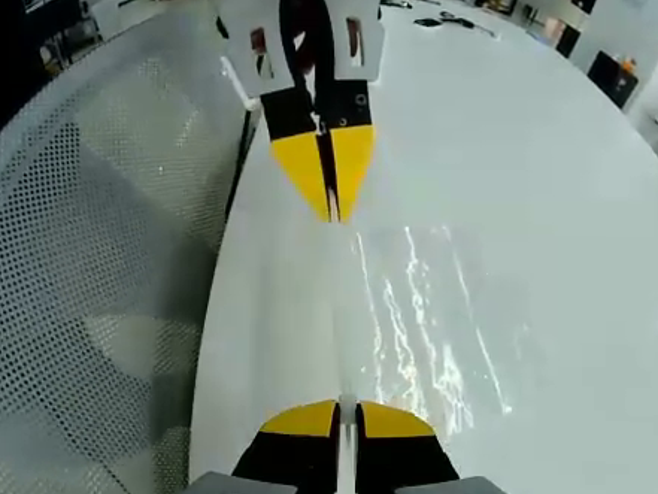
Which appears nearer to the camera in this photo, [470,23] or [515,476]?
[515,476]

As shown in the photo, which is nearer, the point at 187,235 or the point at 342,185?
the point at 342,185

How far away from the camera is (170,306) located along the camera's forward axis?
0.208 metres

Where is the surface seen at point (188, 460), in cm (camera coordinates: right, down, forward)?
(-9.7, 14.4, 16.1)

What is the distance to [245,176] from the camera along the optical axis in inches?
10.85

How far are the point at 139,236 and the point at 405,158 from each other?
0.262 meters

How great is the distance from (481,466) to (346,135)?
23.2 centimetres

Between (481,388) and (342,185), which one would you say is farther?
(481,388)

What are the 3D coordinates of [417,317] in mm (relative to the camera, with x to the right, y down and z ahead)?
(65, 52, 221)

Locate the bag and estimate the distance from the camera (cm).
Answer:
(440,315), 22.4 cm

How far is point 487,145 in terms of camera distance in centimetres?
36.1

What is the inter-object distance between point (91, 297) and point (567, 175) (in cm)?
56.6

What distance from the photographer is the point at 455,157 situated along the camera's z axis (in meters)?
0.334

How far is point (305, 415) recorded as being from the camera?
9.9cm

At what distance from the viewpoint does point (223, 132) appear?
295mm

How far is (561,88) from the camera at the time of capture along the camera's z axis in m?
0.633

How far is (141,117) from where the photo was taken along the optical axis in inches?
7.92

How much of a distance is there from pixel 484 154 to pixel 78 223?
0.416 meters
